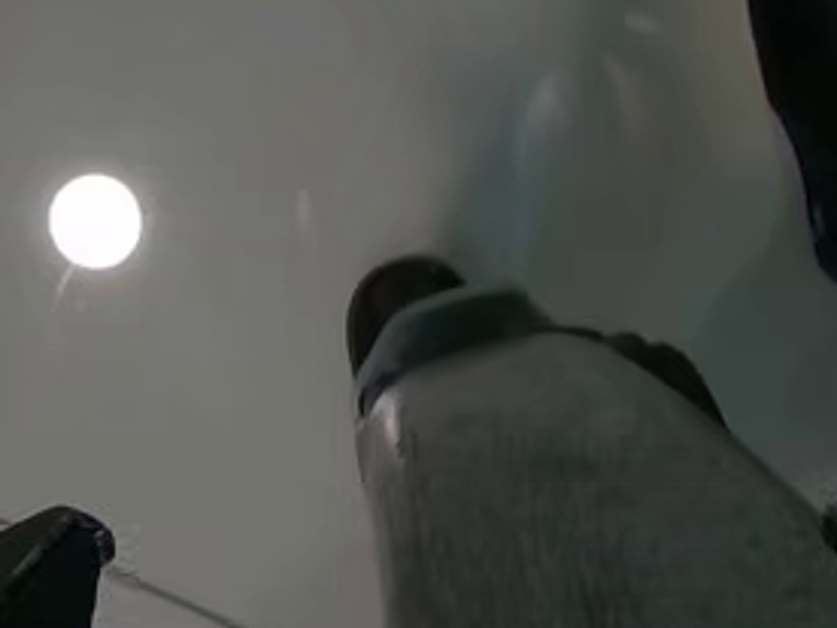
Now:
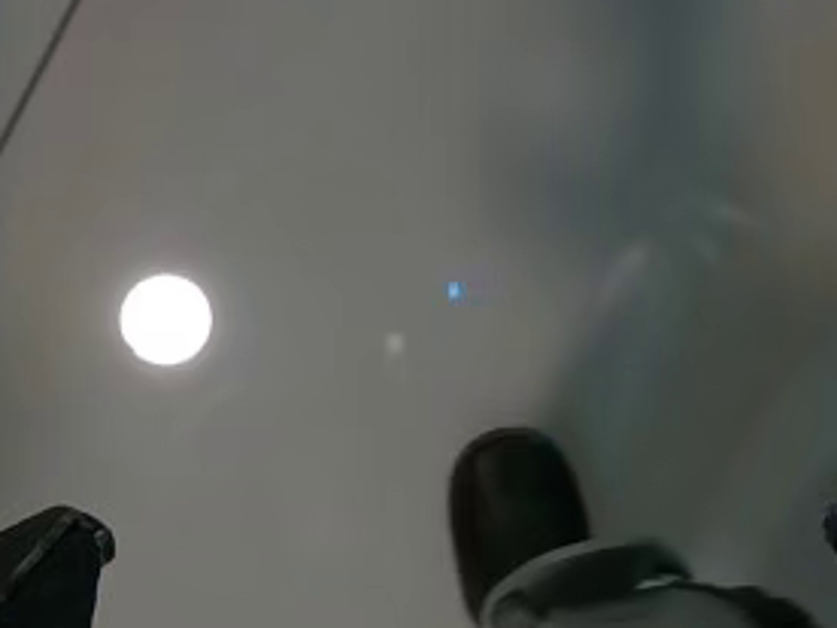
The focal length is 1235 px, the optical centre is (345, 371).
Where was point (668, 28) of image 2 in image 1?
out of view
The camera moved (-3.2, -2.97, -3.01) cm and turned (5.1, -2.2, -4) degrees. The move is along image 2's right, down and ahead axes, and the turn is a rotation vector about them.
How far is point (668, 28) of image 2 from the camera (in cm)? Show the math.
In image 1: out of view, so can't triangulate
Depth ≈ 63.5 cm
